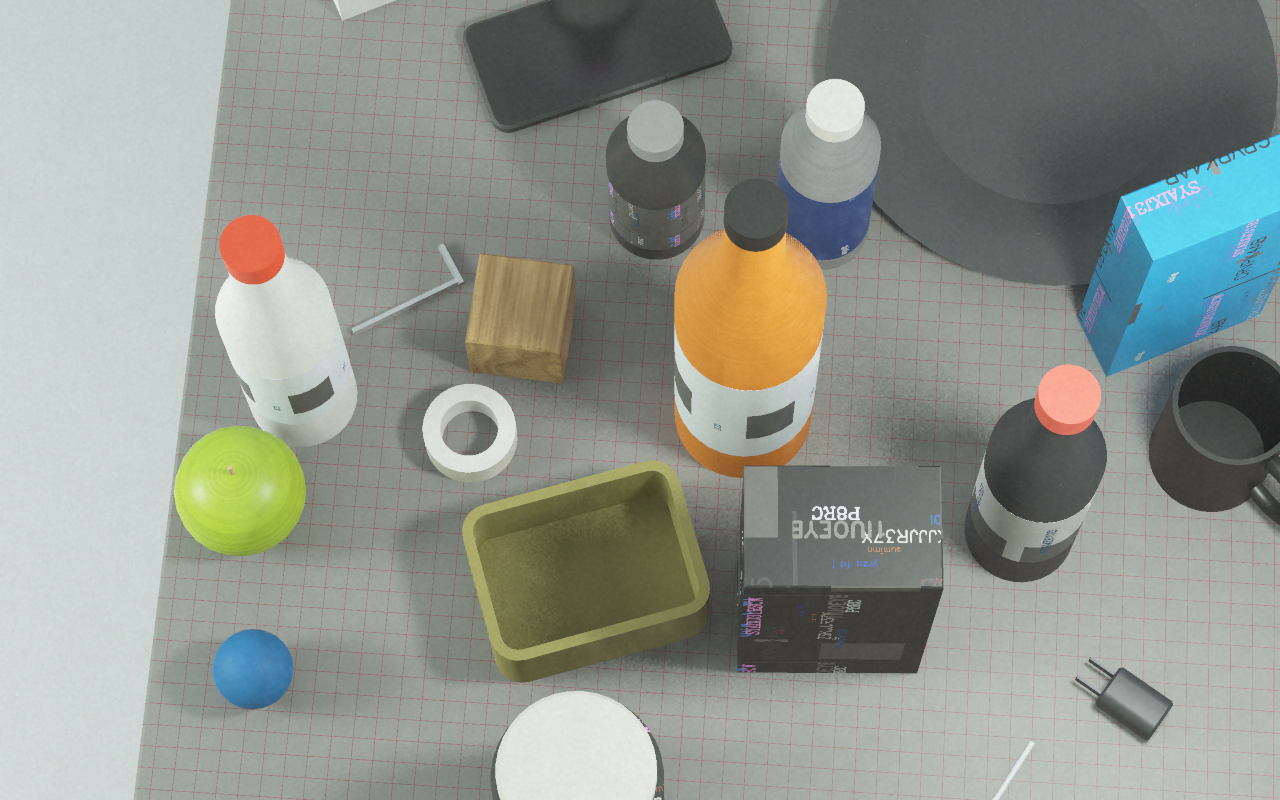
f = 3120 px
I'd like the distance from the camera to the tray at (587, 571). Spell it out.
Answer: Six feet.
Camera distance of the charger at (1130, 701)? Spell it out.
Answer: Five feet.
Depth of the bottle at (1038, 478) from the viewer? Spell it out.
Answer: Five feet.
